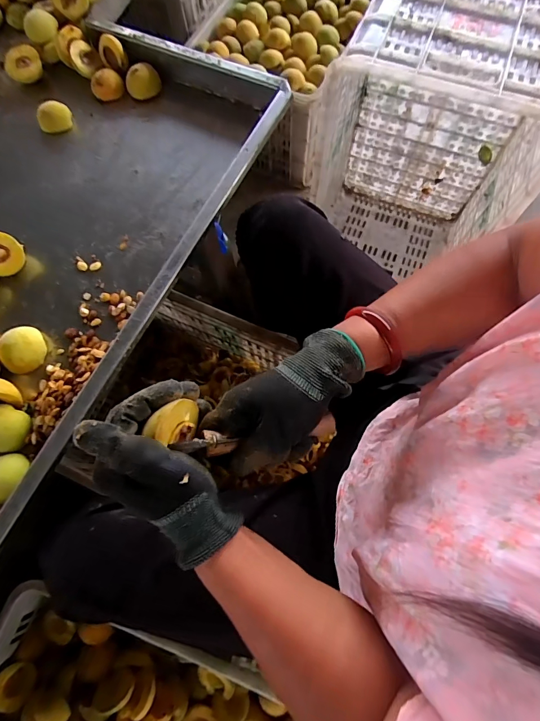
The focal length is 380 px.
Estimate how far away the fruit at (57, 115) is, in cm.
64.9
